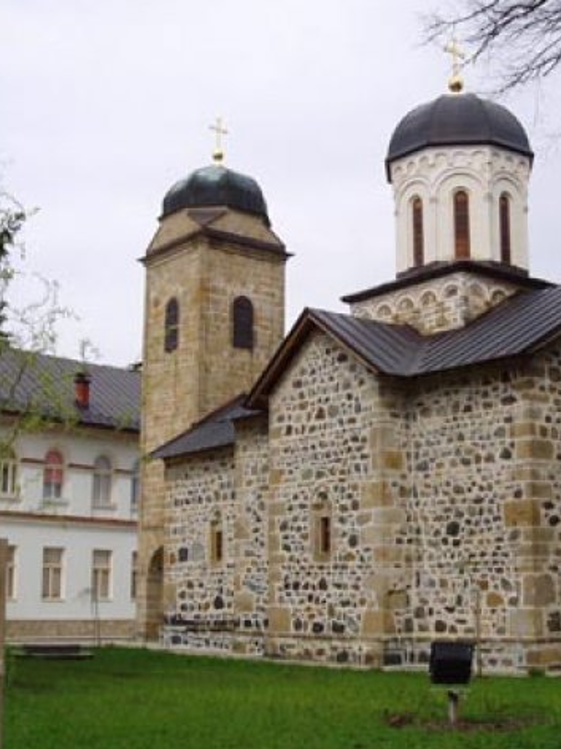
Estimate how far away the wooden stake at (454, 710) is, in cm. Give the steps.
Endpoints: (453, 689), (453, 726)
True size ≈ 36.3 cm
Size in pixels = 726 - 689 = 37 px
Focal length ≈ 1130 px
Distance = focal length × true size / size in pixels = 1130 × 36.3 / 37 = 1108.6 cm
